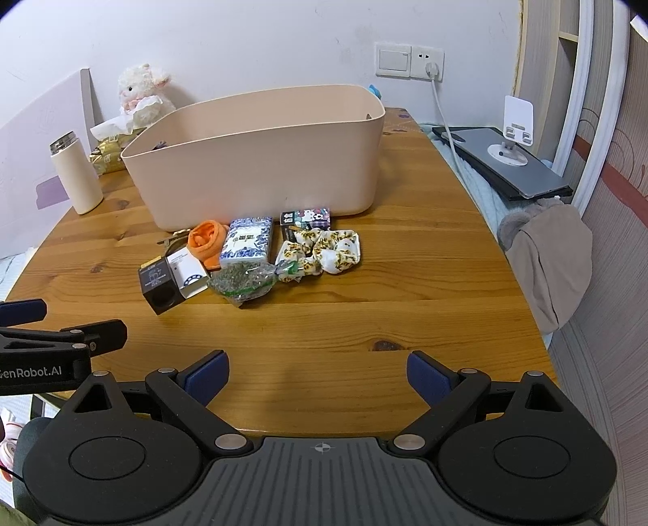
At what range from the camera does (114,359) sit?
229 millimetres

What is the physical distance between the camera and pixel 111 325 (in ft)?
0.492

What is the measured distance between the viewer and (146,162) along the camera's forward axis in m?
0.254

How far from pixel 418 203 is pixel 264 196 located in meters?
0.190

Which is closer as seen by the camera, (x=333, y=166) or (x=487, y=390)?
(x=487, y=390)

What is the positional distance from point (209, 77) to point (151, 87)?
0.155 m

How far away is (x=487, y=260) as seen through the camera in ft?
0.936

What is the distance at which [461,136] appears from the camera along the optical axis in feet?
1.986

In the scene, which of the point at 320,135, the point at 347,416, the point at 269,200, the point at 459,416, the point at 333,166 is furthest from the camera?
the point at 269,200

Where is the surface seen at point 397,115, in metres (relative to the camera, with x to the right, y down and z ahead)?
(0.172, -0.393, 0.614)

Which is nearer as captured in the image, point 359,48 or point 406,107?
point 359,48

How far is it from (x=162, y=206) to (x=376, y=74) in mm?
609

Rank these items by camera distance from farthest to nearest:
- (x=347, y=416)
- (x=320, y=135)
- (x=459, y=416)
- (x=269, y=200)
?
(x=269, y=200) → (x=320, y=135) → (x=347, y=416) → (x=459, y=416)

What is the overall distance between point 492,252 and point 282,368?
24.8 centimetres

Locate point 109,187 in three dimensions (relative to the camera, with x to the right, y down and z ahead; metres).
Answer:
(-0.437, -0.196, 0.481)

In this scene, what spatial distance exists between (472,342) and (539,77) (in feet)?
2.694

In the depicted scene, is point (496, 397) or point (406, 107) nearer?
point (496, 397)

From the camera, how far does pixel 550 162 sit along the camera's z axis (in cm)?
62.6

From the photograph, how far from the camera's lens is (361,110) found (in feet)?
1.226

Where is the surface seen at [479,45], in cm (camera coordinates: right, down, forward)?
(39.3, -60.2, 50.7)

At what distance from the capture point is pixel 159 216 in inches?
12.47

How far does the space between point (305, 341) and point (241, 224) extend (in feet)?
0.489

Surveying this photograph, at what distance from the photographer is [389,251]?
0.301m
